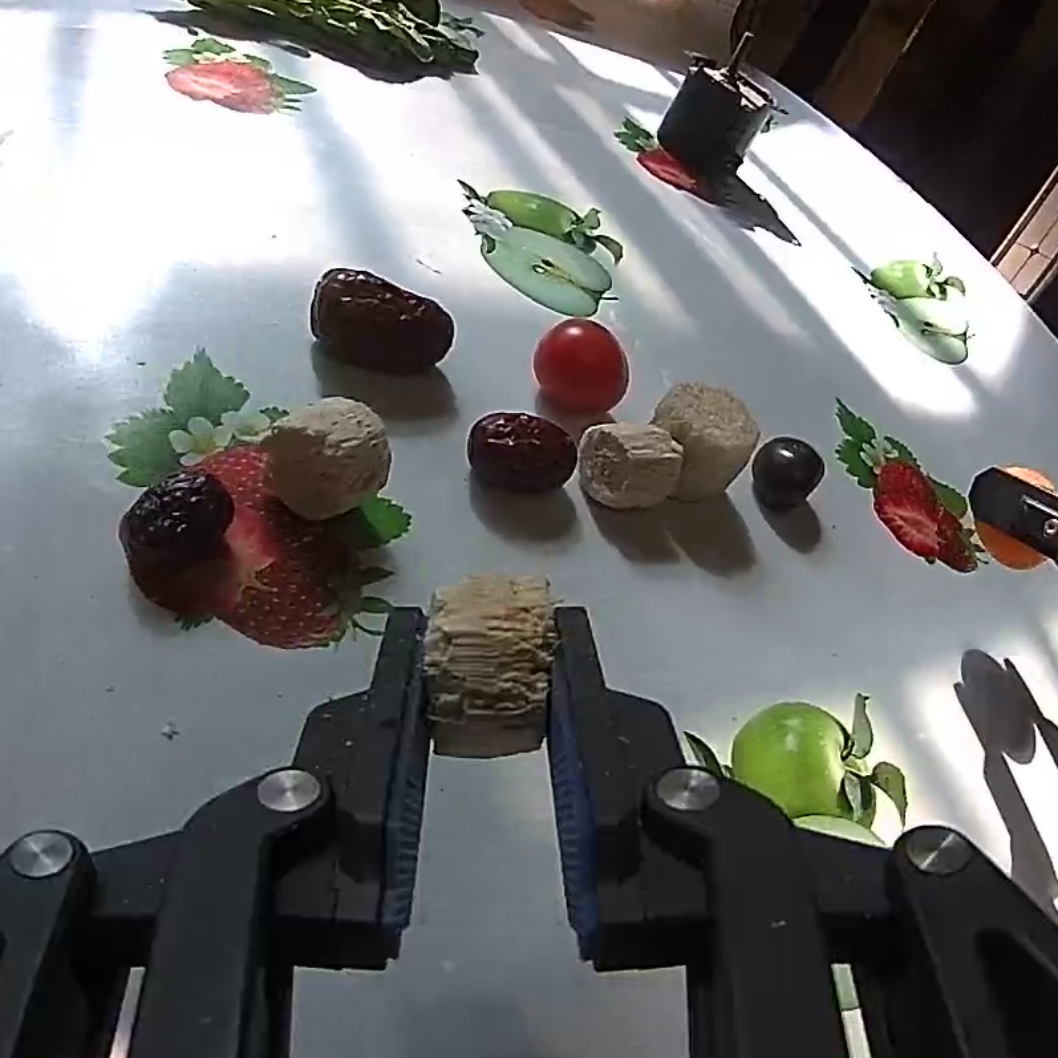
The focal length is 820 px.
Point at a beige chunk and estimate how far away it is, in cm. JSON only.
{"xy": [716, 430], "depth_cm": 24.4}
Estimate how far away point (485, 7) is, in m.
0.579
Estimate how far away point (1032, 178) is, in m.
2.067
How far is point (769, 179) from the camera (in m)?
0.521
